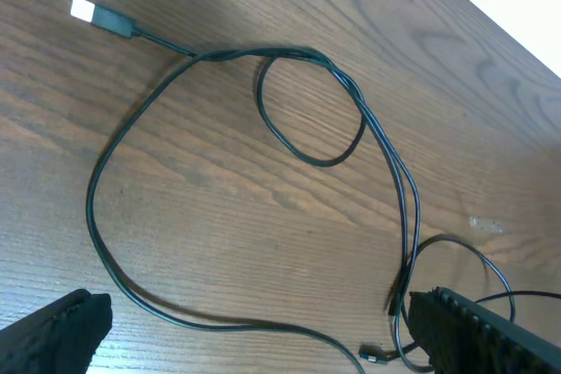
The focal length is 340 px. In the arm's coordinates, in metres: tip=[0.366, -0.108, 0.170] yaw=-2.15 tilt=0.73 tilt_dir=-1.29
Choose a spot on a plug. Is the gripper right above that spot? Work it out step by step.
Plug: pixel (111, 21)
Going straight down, the gripper lands at: (138, 247)
Error right in the image ~ -0.025 m
Error up in the image ~ 0.163 m
Image right, in the arm's axes = (cos(yaw), sin(yaw)) = (cos(-2.15), sin(-2.15)) = (-0.547, -0.837)
Image up, in the arm's axes = (-sin(yaw), cos(yaw)) = (0.837, -0.547)
Move = error right * image right + error up * image up = -0.025 * (-0.547, -0.837) + 0.163 * (0.837, -0.547) = (0.150, -0.068) m
New position = tip + move = (0.366, -0.108) + (0.150, -0.068) = (0.516, -0.176) m
Length of the move = sqrt(0.150**2 + (-0.068)**2) = 0.165 m
Lined up (within 0.02 m)? 0.165 >= 0.02, so no
